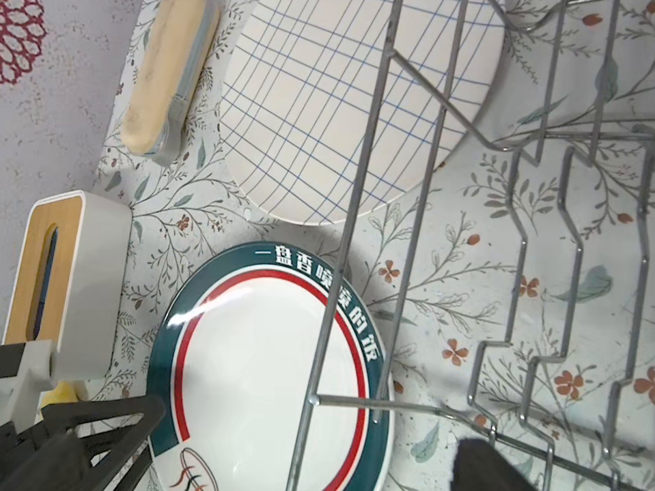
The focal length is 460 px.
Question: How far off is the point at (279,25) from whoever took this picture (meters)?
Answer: Approximately 0.417 meters.

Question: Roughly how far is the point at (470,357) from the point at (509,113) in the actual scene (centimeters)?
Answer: Somewhere around 14.3 centimeters.

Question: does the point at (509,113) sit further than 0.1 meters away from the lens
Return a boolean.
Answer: True

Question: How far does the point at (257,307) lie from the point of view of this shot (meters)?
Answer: Roughly 0.370 meters from the viewpoint.

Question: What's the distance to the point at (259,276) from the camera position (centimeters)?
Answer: Its depth is about 36.0 centimeters.

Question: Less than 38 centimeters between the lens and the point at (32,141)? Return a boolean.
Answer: False

